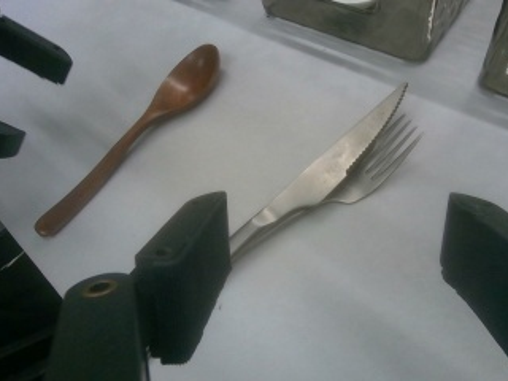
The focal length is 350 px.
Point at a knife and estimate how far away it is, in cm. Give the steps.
Location: (319, 178)
Edges: (311, 163), (333, 188)
Apparent span = √((333 − 311)² + (188 − 163)²) = 33 px
Actual span ≈ 2.0 cm
Depth = focal length × actual span ÷ apparent span = 350 × 2.0 ÷ 33 = 21.2 cm
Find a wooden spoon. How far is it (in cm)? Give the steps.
Location: (189, 83)
Edges: (39, 232), (218, 53)
Apparent span = √((218 − 39)² + (232 − 53)²) = 253 px
Actual span ≈ 17.9 cm
Depth = focal length × actual span ÷ apparent span = 350 × 17.9 ÷ 253 = 24.8 cm
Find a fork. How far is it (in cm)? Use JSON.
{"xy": [388, 153], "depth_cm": 21.7}
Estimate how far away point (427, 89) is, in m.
0.234
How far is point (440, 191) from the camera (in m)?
0.199
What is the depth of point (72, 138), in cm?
27.7
